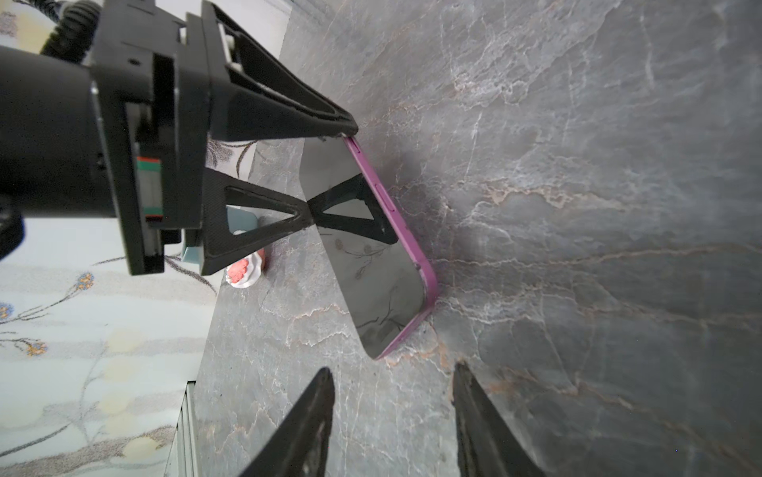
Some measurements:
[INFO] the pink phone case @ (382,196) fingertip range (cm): 7.6
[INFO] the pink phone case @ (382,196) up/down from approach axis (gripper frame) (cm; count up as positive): 4.1
